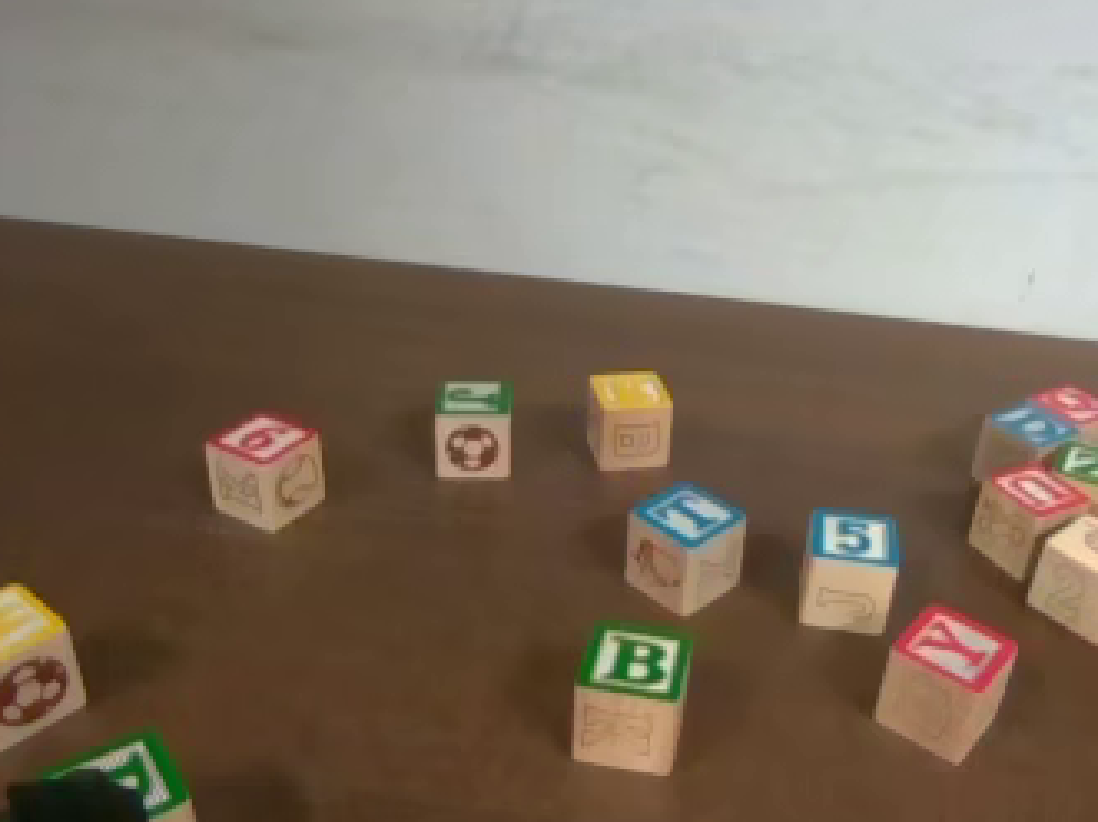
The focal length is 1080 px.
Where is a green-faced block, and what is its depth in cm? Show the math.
Pixel: (641, 654)
Edges: (584, 651), (689, 668)
Apparent size = sqrt((689 - 584)^2 + (668 - 651)^2) = 106 px
Real size: about 3.1 cm
Depth = focal length * real size / apparent size = 1080 * 3.1 / 106 = 31.6 cm
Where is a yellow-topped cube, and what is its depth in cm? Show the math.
Pixel: (631, 402)
Edges: (630, 372), (630, 469)
Apparent size = 469 - 372 = 97 px
Real size: about 4.1 cm
Depth = focal length * real size / apparent size = 1080 * 4.1 / 97 = 45.6 cm
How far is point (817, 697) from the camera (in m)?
0.352
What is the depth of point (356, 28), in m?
0.575
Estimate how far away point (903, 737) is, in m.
0.340
